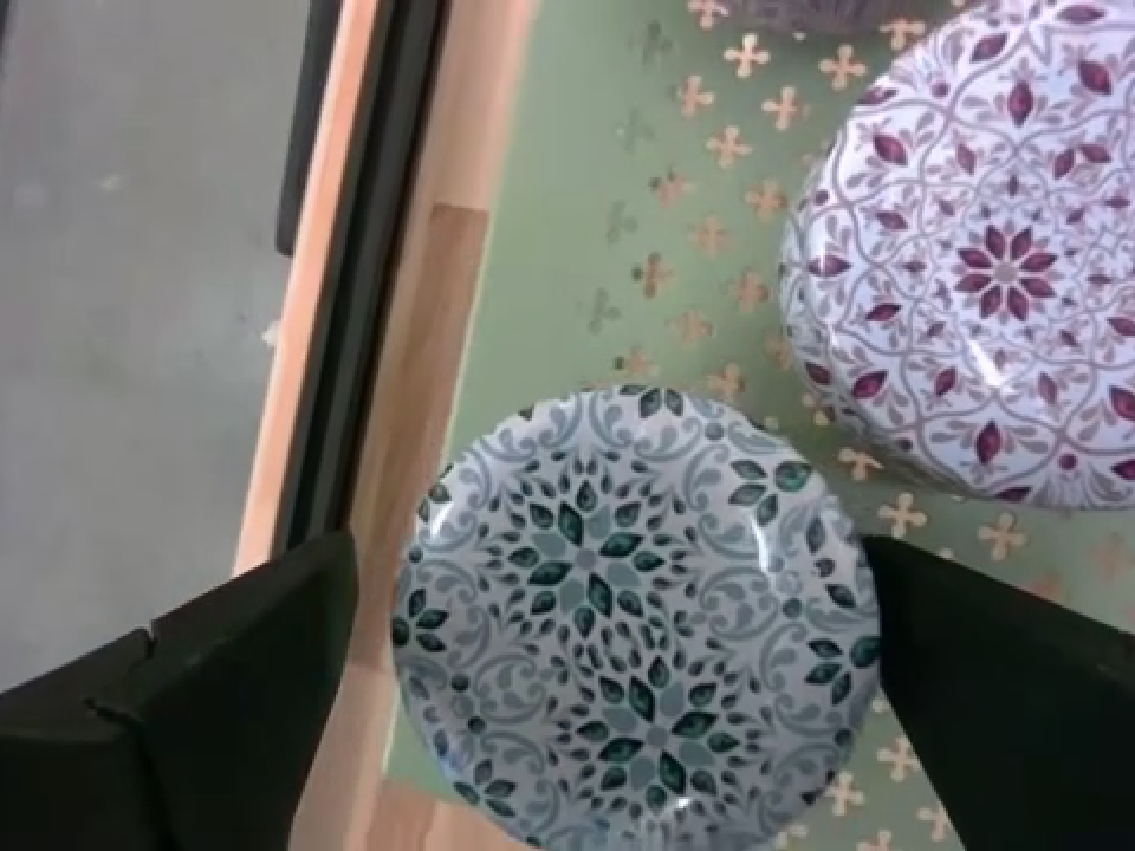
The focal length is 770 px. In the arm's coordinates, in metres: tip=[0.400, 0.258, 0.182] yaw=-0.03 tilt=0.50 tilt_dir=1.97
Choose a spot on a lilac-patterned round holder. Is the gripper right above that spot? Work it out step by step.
Lilac-patterned round holder: pixel (1051, 247)
Where the gripper would land: (610, 567)
Gap right in the image ≈ 0.056 m
Gap up in the image ≈ 0.040 m
Image right, in the arm's axes = (cos(yaw), sin(yaw)) = (cos(-0.03), sin(-0.03)) = (1.000, -0.030)
Image up, in the arm's axes = (-sin(yaw), cos(yaw)) = (0.030, 1.000)
Move = gap right · image right + gap up · image up = 0.056 · (1.000, -0.030) + 0.040 · (0.030, 1.000) = (0.057, 0.038) m
New position = tip + move = (0.400, 0.258) + (0.057, 0.038) = (0.457, 0.296) m
Length of the move = √(0.057² + 0.038²) = 0.069 m
Lined up (within 0.02 m)? 0.069 ≥ 0.02, so no
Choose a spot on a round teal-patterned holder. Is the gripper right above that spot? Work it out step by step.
Round teal-patterned holder: pixel (639, 620)
Where the gripper would land: (610, 567)
Gap right in the image ≈ 0.006 m
Gap up in the image ≈ -0.004 m
Image right, in the arm's axes = (cos(yaw), sin(yaw)) = (cos(-0.03), sin(-0.03)) = (1.000, -0.030)
Image up, in the arm's axes = (-sin(yaw), cos(yaw)) = (0.030, 1.000)
Move = gap right · image right + gap up · image up = 0.006 · (1.000, -0.030) + (-0.004) · (0.030, 1.000) = (0.006, -0.004) m
New position = tip + move = (0.400, 0.258) + (0.006, -0.004) = (0.406, 0.254) m
Length of the move = √(0.006² + (-0.004)²) = 0.007 m
Lined up (within 0.02 m)? 0.007 < 0.02, so yes
